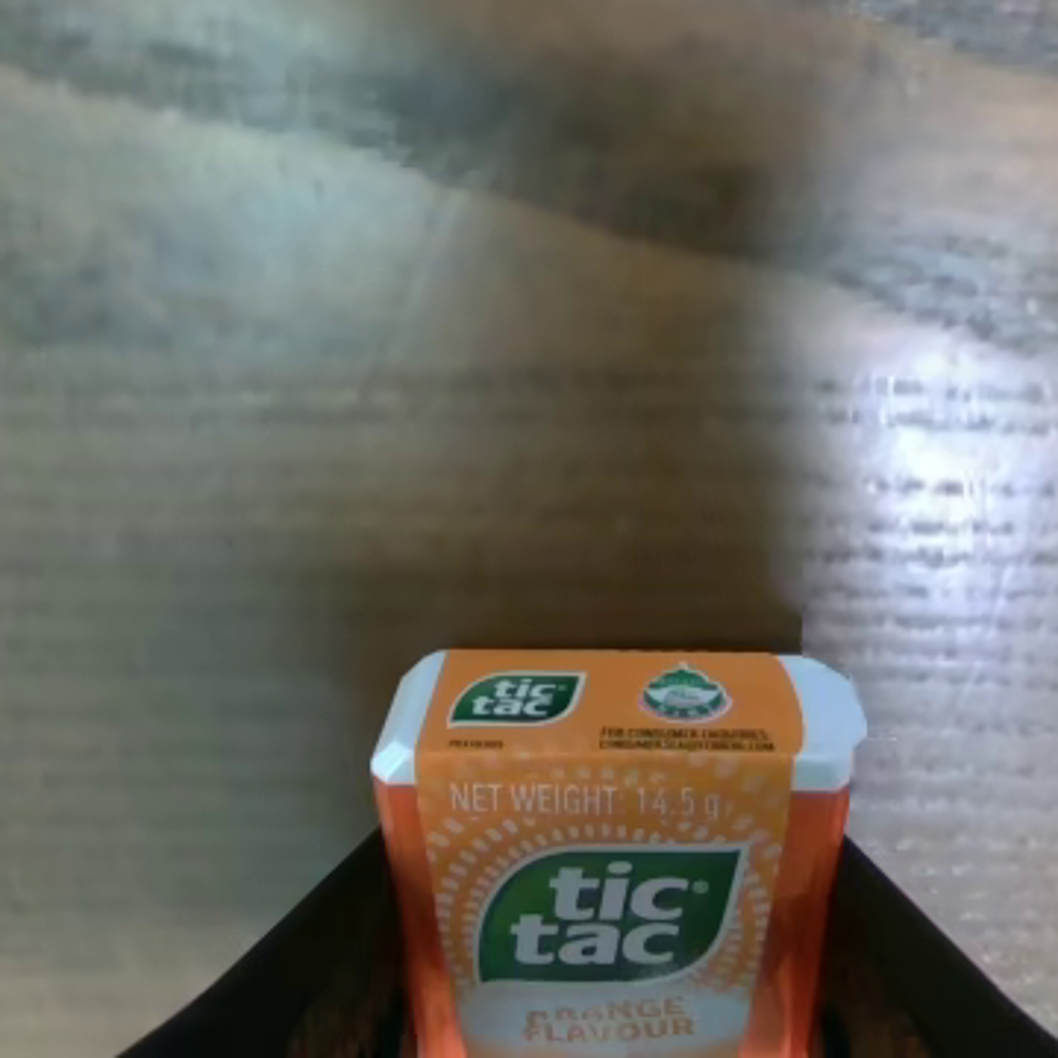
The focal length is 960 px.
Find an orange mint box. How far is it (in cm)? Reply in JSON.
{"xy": [609, 783], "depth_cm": 6.8}
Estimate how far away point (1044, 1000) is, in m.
0.106
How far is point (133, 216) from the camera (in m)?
0.069
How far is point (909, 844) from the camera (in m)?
0.096
